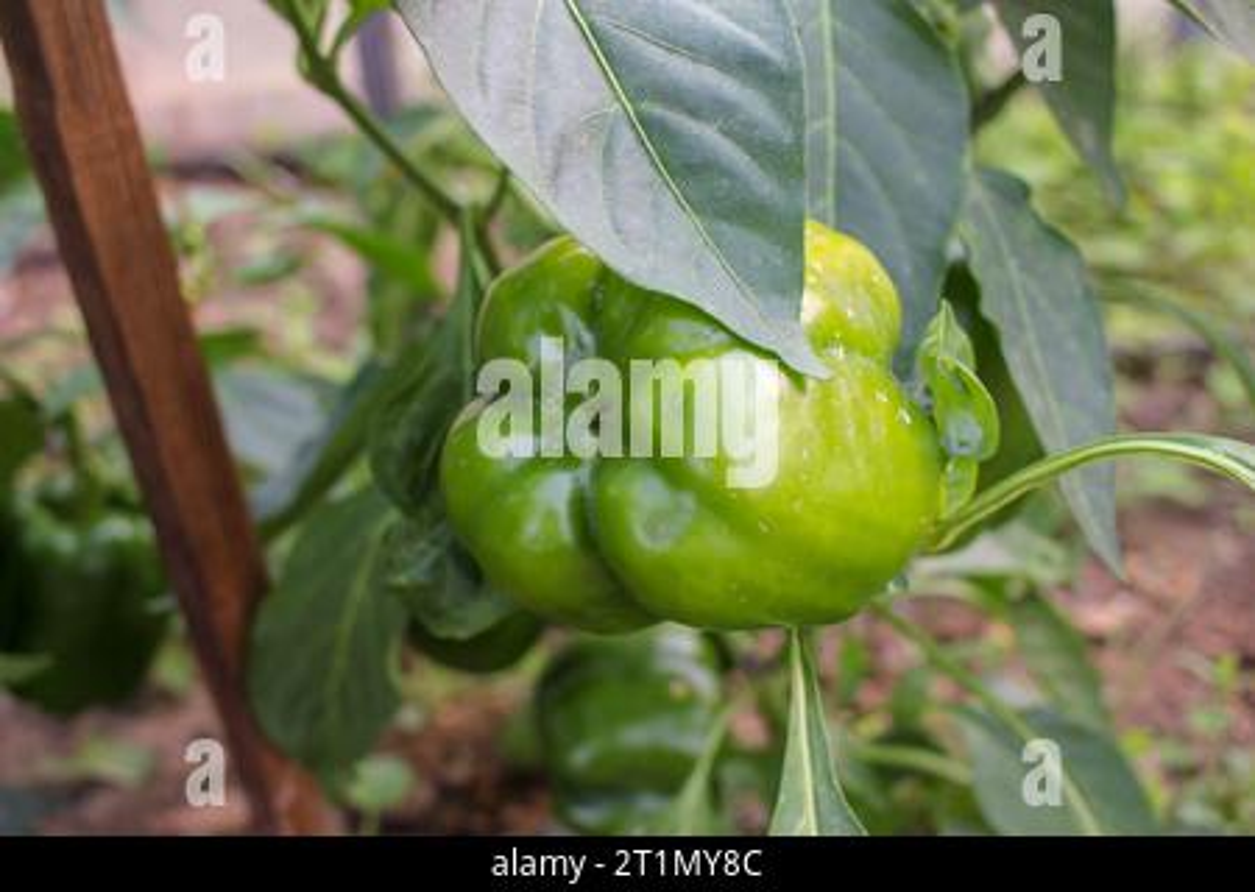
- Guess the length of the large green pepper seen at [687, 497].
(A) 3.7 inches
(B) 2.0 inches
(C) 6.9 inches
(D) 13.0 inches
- A
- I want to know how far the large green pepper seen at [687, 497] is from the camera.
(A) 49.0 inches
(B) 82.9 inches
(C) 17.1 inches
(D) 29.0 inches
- C
